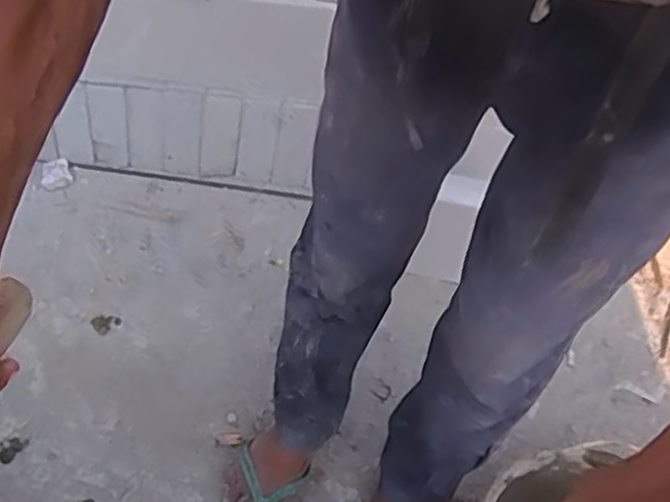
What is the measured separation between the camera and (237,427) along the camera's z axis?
1.146 meters

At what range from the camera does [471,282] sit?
0.713 m

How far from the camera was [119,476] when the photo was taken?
3.427ft

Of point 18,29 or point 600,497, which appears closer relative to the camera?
point 600,497

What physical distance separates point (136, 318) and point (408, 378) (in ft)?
1.637

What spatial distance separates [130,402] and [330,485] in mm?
359

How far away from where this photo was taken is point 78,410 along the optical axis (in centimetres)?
109.7

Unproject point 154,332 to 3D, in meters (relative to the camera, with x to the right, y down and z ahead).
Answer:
(-0.328, 0.149, 1.236)

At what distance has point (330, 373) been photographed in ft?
3.149

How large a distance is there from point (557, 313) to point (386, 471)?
0.488 meters

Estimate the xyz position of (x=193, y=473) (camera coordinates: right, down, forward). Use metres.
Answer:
(-0.226, 0.356, 1.075)

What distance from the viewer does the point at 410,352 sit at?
126.8 centimetres

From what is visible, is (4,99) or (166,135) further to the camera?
(166,135)

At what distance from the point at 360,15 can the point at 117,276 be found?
0.841 m

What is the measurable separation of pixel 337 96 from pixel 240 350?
26.86 inches

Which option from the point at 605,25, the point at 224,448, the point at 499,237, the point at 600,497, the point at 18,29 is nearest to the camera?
the point at 600,497

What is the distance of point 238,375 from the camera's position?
121.6 centimetres

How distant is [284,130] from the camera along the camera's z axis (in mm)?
1396

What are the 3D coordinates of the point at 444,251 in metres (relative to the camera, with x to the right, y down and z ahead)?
(0.187, 0.007, 1.294)

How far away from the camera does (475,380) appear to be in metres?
0.741

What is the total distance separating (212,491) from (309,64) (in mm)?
757

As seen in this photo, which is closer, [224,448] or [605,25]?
[605,25]

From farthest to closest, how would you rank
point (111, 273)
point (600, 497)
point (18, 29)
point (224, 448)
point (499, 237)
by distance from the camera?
point (111, 273)
point (224, 448)
point (499, 237)
point (18, 29)
point (600, 497)
